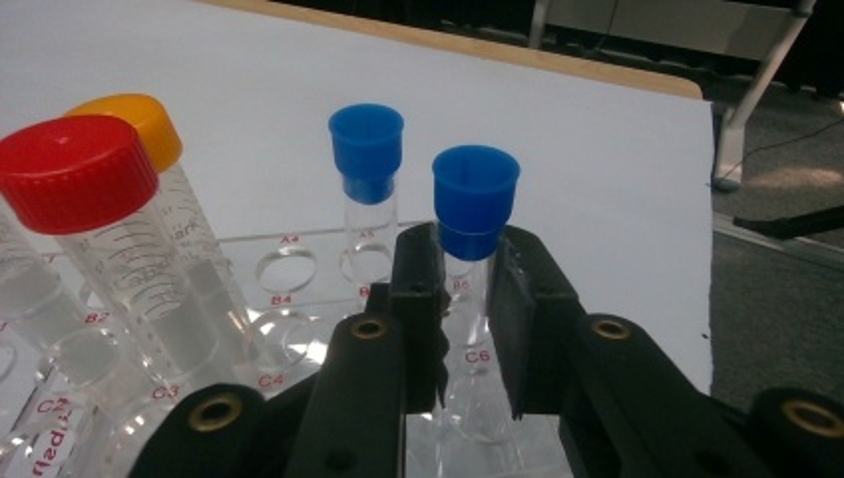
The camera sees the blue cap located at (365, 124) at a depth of 3.3 inches.
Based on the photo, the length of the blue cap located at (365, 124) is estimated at 0.8 inches.
